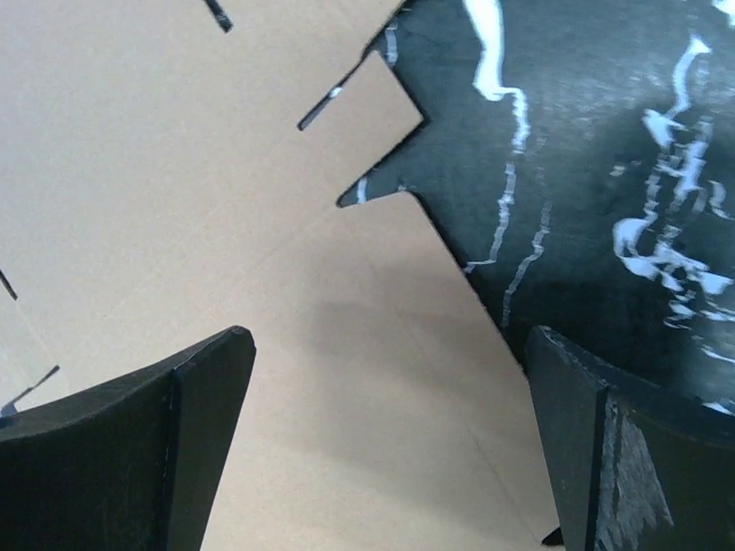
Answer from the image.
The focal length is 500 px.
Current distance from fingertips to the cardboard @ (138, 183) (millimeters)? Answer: 133 mm
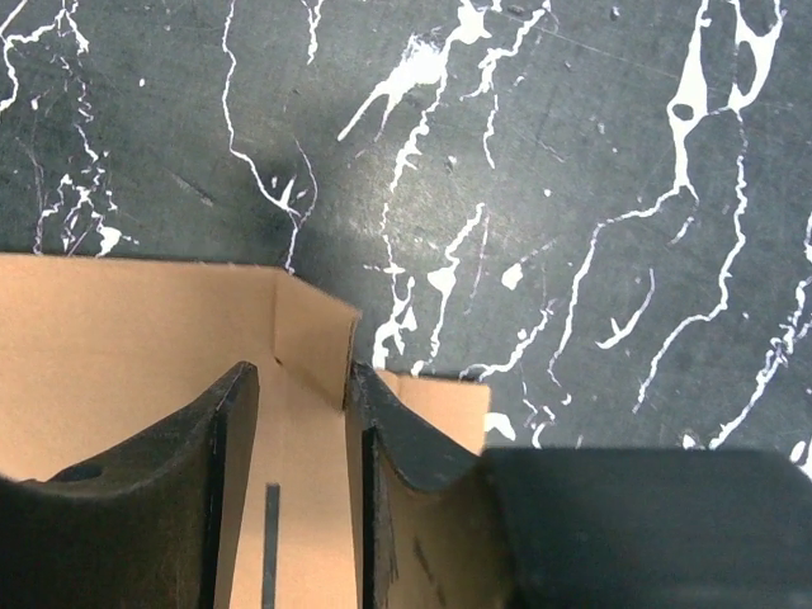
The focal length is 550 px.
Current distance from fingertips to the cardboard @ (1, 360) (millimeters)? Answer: 90 mm
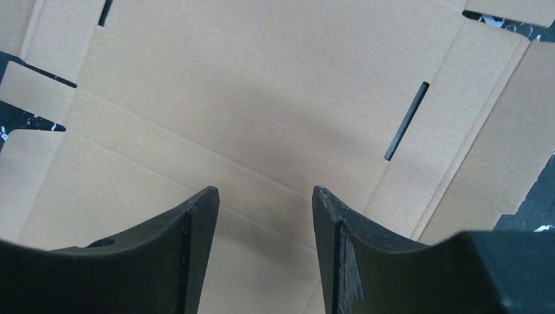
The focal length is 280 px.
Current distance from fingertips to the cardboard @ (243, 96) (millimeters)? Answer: 64 mm
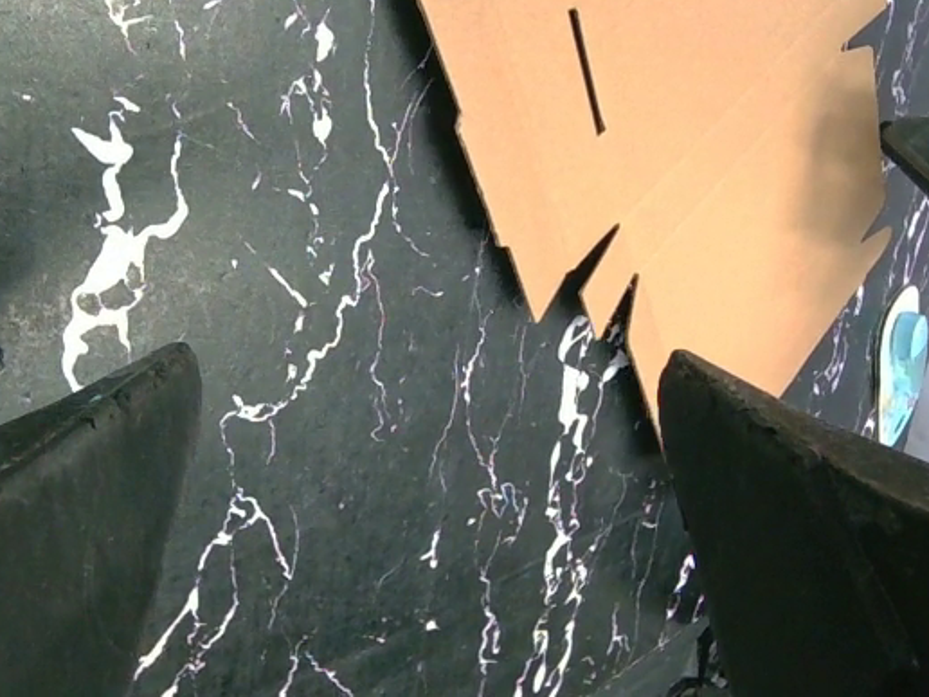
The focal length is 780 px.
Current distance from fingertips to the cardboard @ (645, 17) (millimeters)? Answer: 194 mm
